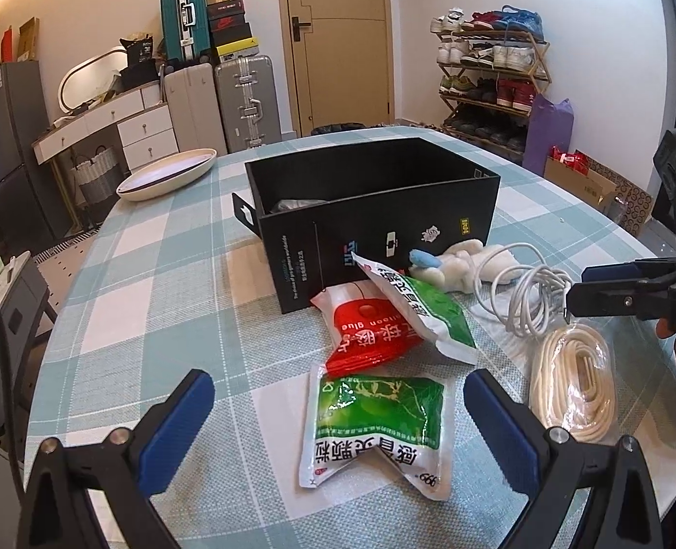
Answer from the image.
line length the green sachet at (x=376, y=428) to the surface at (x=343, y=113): 2597 mm.
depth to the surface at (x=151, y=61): 1183 mm.
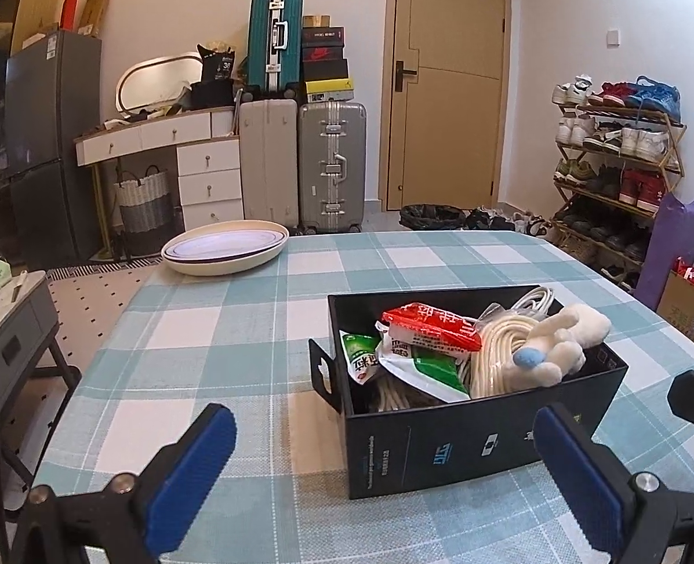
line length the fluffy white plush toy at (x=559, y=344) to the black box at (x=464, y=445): 75 mm.
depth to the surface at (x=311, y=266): 492 mm.
